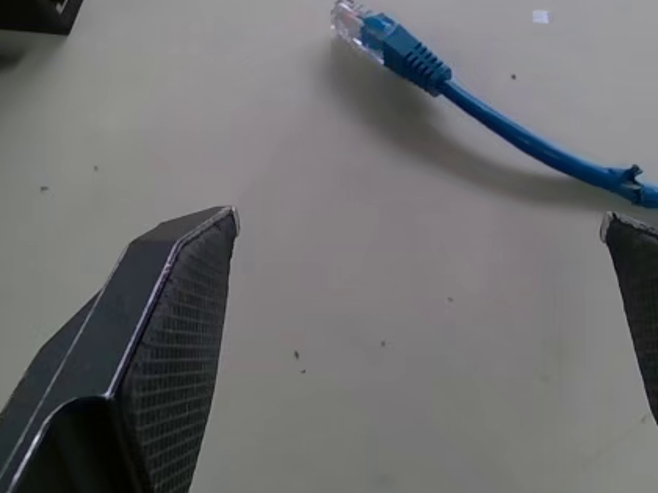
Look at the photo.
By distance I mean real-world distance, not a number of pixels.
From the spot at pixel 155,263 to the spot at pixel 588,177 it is 11.6 centimetres.
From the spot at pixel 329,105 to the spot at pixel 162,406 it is 12.4 centimetres.
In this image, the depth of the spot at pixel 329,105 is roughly 17.6 centimetres.
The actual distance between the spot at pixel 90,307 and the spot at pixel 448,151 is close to 11.8 centimetres.
